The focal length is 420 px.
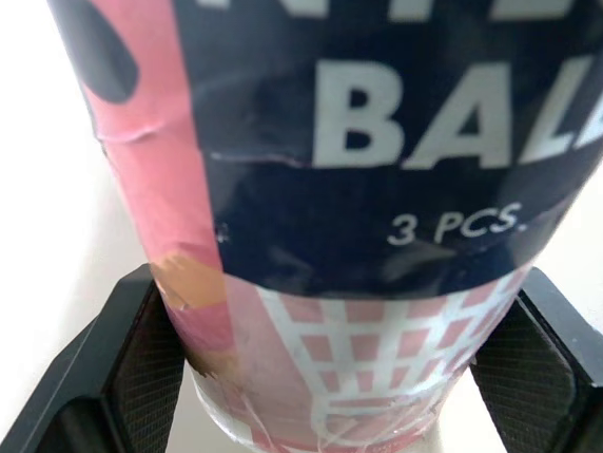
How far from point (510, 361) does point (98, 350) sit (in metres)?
0.07

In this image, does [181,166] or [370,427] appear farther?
[370,427]

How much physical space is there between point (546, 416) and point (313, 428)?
3.5cm

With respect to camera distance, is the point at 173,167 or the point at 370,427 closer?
the point at 173,167

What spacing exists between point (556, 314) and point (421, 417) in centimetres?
2.8

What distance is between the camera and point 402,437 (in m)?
0.07

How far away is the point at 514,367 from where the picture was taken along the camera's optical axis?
68 millimetres

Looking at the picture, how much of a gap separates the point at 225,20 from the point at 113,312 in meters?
0.05

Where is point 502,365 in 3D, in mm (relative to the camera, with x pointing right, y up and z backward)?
(34, -24, -71)

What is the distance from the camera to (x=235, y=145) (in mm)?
43

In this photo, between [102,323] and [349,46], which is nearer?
[349,46]

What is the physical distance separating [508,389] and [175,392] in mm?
58

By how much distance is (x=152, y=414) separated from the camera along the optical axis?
6.6 cm

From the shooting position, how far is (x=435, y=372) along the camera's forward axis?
6.3 cm

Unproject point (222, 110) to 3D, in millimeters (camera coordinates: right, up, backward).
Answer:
(-8, 12, -41)

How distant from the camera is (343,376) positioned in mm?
59

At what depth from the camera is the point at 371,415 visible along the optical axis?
66 millimetres

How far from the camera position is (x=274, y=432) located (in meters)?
0.07

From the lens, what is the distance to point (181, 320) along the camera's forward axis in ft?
0.20

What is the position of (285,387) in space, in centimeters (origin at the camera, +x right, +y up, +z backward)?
(-0.2, -2.4, -6.1)
